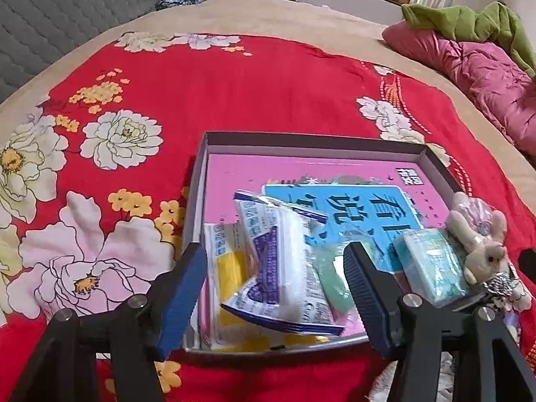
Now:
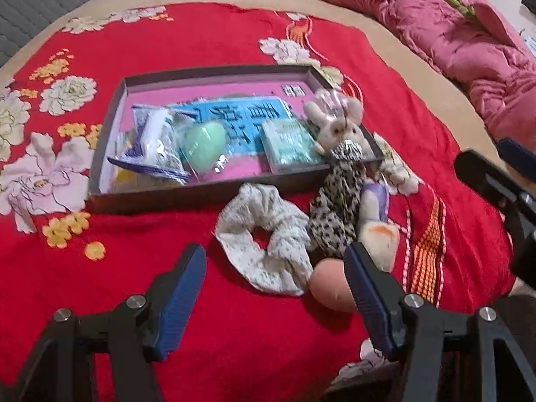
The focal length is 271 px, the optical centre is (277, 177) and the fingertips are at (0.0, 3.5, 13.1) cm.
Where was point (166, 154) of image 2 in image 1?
[316, 302]
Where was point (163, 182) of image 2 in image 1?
[304, 338]
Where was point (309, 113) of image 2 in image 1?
[454, 226]
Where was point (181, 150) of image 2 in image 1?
[324, 286]
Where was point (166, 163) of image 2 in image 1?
[316, 316]
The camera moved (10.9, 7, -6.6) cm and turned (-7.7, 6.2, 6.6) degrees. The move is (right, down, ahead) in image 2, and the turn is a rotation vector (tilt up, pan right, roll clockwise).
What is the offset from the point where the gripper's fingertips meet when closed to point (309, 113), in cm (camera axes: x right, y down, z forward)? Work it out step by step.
Same point in image 1: (454, 226)
Lens distortion: too large to triangulate
Estimated depth ≈ 29.2 cm
Right of the camera = (x - centre x) × depth / focal length = (309 - 277) × 29.2 / 271 = 3.4 cm
Down from the camera = (y - centre y) × depth / focal length = (113 - 177) × 29.2 / 271 = -6.9 cm
From the fingertips = (right, down, depth) - fingertips = (3.4, -6.9, 29.2) - (0.0, 3.5, 13.1) = (3.4, -10.4, 16.1) cm
Is that point where the fingertips would close? no
